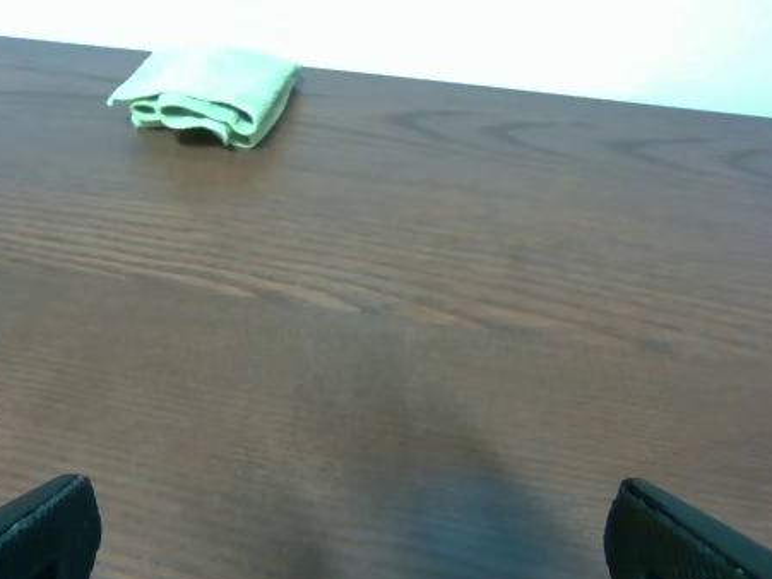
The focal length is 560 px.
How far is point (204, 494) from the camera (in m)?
0.24
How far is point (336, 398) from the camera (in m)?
0.28
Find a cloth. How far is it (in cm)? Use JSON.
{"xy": [216, 91], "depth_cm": 43.7}
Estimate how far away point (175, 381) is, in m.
0.28
